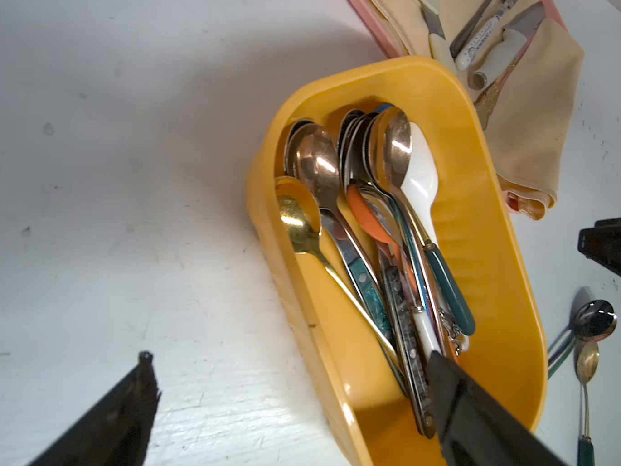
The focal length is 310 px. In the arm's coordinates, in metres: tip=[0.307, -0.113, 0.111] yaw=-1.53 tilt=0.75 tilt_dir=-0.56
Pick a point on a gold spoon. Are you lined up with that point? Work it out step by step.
Gold spoon: pixel (296, 202)
Where the gripper would land if lowered vertically: (214, 310)
Error right in the image ≈ 0.037 m
Error up in the image ≈ 0.060 m
Image right, in the arm's axes = (cos(yaw), sin(yaw)) = (cos(-1.53), sin(-1.53)) = (0.041, -0.999)
Image up, in the arm's axes = (-sin(yaw), cos(yaw)) = (0.999, 0.041)
Move = error right · image right + error up · image up = 0.037 · (0.041, -0.999) + 0.060 · (0.999, 0.041) = (0.061, -0.035) m
New position = tip + move = (0.307, -0.113) + (0.061, -0.035) = (0.368, -0.148) m
Distance to move = √(0.061² + (-0.035)²) = 0.070 m
Lined up (within 0.02 m)? 0.070 ≥ 0.02, so no
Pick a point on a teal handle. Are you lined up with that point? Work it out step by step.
Teal handle: pixel (444, 278)
Where the gripper would land if lowered vertically: (214, 310)
Error right in the image ≈ 0.169 m
Error up in the image ≈ 0.012 m
Image right, in the arm's axes = (cos(yaw), sin(yaw)) = (cos(-1.53), sin(-1.53)) = (0.041, -0.999)
Image up, in the arm's axes = (-sin(yaw), cos(yaw)) = (0.999, 0.041)
Move = error right · image right + error up · image up = 0.169 · (0.041, -0.999) + 0.012 · (0.999, 0.041) = (0.019, -0.168) m
New position = tip + move = (0.307, -0.113) + (0.019, -0.168) = (0.326, -0.281) m
Distance to move = √(0.019² + (-0.168)²) = 0.169 m
Lined up (within 0.02 m)? 0.169 ≥ 0.02, so no
